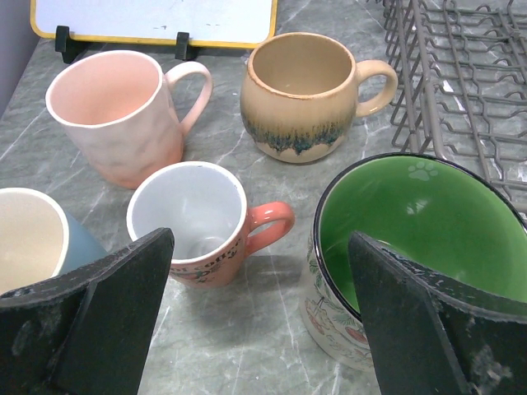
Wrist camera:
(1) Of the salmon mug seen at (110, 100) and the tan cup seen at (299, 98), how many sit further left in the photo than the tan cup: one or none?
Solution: one
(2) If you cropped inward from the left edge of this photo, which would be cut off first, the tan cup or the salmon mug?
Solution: the salmon mug
